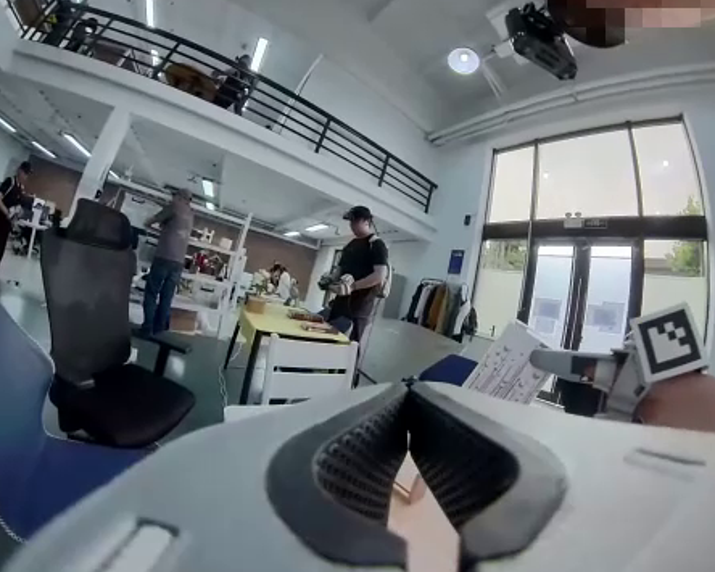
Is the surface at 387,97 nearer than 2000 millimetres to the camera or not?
No.
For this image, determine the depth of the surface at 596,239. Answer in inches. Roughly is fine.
The camera is 92 inches from the surface at 596,239.
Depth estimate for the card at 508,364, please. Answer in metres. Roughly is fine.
Maybe 0.28 metres.
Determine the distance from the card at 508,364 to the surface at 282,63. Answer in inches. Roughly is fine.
About 260 inches apart.
